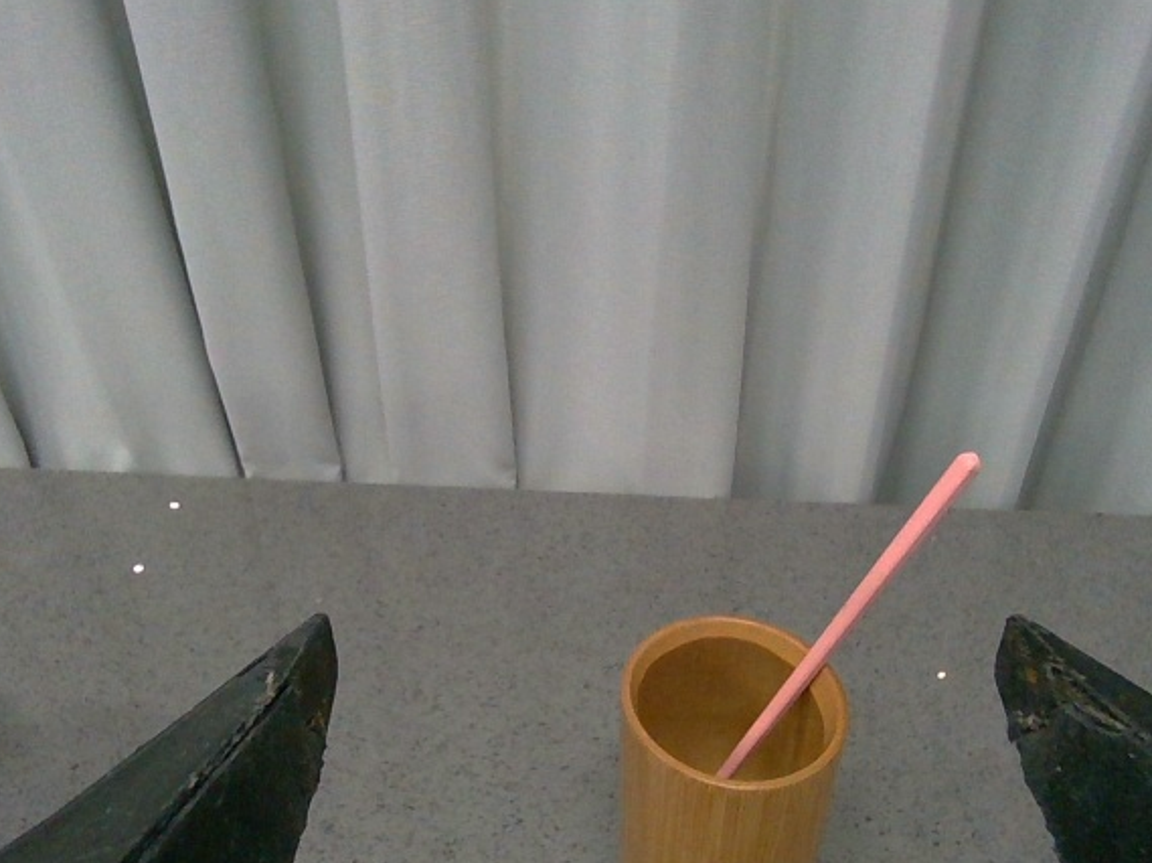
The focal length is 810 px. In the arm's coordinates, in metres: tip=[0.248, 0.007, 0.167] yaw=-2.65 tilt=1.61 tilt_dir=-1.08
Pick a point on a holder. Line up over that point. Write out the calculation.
Holder: pixel (729, 797)
Where the gripper would land: below the image
Gap right in the image ~ 0.035 m
Gap up in the image ~ 0.103 m
Image right, in the arm's axes = (cos(yaw), sin(yaw)) = (cos(-2.65), sin(-2.65)) = (-0.882, -0.472)
Image up, in the arm's axes = (-sin(yaw), cos(yaw)) = (0.472, -0.882)
Move = gap right * image right + gap up * image up = 0.035 * (-0.882, -0.472) + 0.103 * (0.472, -0.882) = (0.018, -0.107) m
Target = tip + move = (0.248, 0.007) + (0.018, -0.107) = (0.266, -0.100) m
Length of the move = sqrt(0.018**2 + (-0.107)**2) = 0.109 m
Lined up before moving (within 0.02 m)? 0.109 >= 0.02, so no
